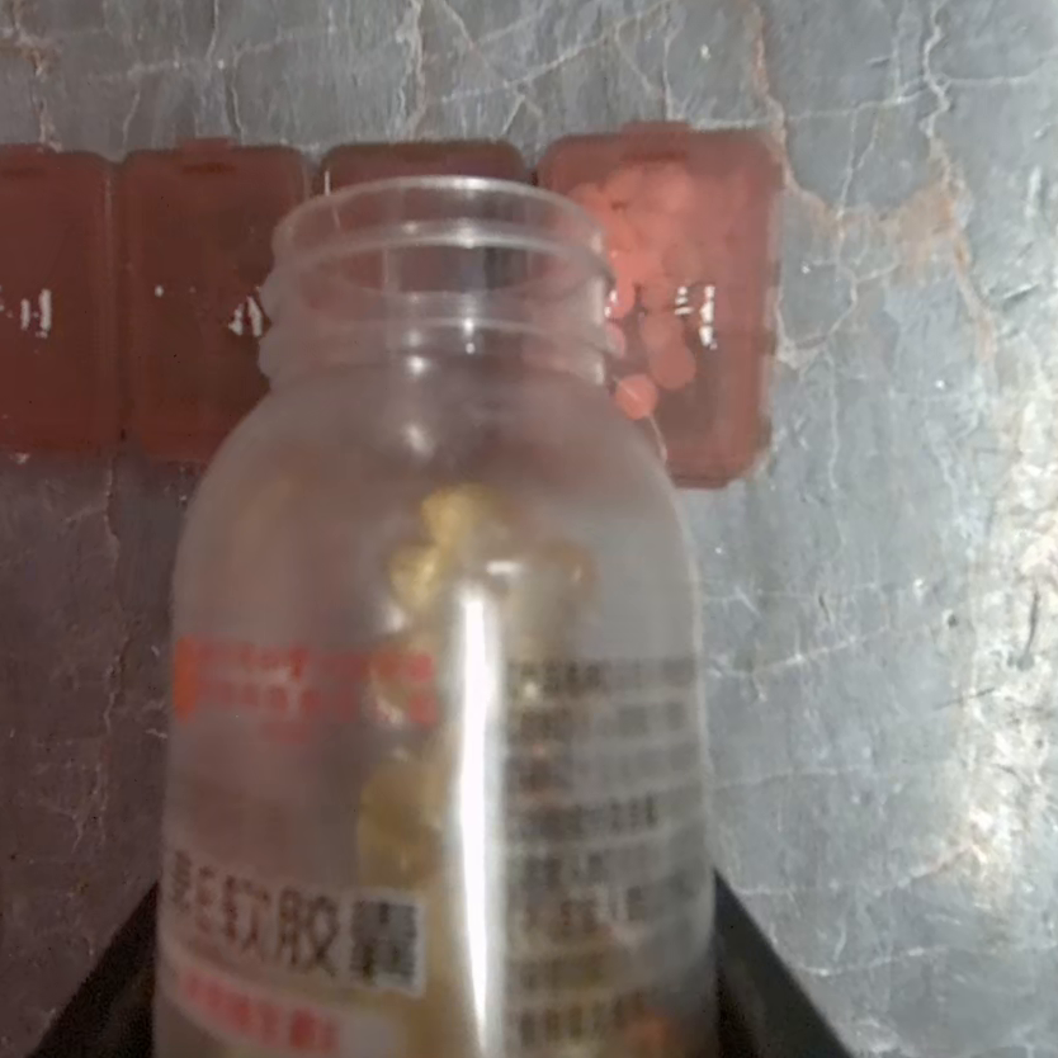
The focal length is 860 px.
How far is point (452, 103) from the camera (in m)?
0.130
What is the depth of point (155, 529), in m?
0.146
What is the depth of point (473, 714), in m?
0.061
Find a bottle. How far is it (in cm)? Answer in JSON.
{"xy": [437, 869], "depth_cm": 5.9}
